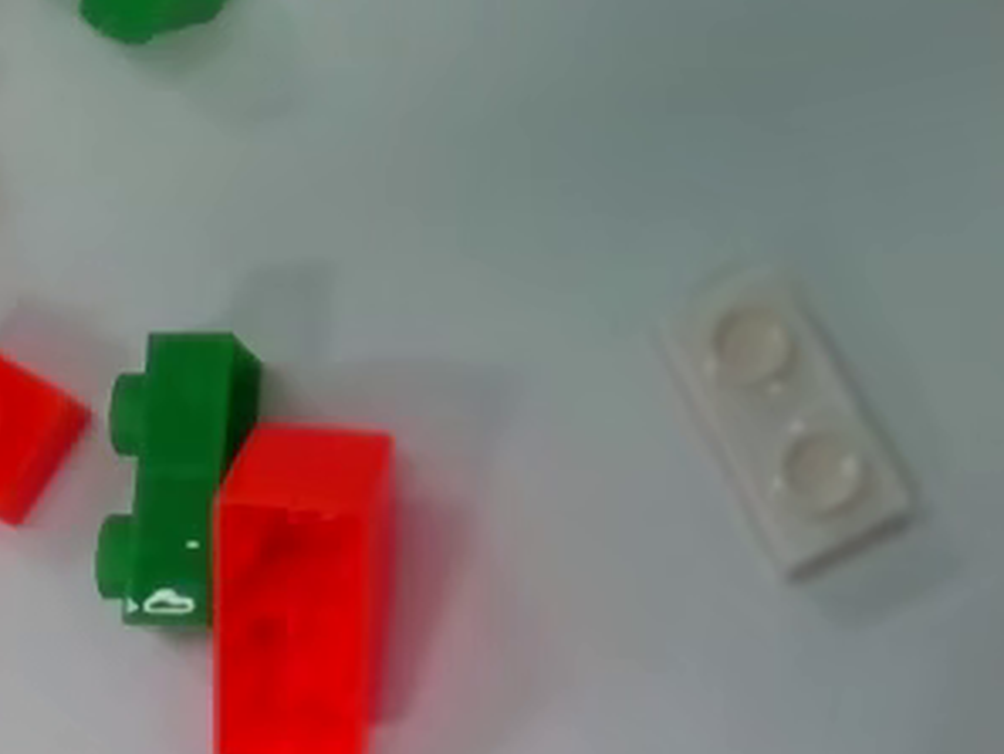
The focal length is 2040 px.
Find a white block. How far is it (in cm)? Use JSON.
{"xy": [816, 478], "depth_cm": 23.0}
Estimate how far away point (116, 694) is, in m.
0.226
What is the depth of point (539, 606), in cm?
22.7
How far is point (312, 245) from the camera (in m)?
0.240
